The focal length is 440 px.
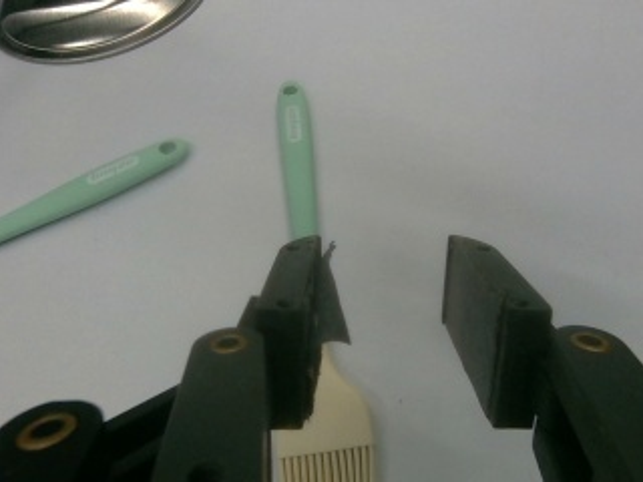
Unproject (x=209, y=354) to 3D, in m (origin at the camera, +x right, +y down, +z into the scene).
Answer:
(-0.017, 0.017, 0.068)

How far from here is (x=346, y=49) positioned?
0.25 m

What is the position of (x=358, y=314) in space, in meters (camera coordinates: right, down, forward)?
(0.015, 0.029, 0.173)

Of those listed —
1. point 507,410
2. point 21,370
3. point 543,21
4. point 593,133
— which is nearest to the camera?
point 507,410

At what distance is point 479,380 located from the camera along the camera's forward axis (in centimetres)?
8.0

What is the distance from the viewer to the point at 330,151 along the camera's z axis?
0.702ft

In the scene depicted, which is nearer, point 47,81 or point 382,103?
point 382,103

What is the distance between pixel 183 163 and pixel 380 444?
156 mm

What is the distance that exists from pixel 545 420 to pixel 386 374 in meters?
0.10

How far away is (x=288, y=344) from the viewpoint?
0.07 meters

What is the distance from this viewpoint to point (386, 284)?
7.00 inches

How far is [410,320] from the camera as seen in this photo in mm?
170

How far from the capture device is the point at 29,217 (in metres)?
0.21

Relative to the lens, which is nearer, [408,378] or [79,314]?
[408,378]

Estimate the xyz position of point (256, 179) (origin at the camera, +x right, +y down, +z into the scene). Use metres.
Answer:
(-0.031, -0.029, 0.210)

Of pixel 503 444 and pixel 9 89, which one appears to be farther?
pixel 9 89

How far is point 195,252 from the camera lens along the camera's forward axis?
194mm

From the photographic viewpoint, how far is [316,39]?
0.26 metres

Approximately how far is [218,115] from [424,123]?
10.8cm

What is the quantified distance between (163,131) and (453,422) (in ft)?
0.64

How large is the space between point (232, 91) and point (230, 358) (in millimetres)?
204

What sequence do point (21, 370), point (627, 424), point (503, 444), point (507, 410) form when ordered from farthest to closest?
point (21, 370), point (503, 444), point (507, 410), point (627, 424)

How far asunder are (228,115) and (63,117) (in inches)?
3.59
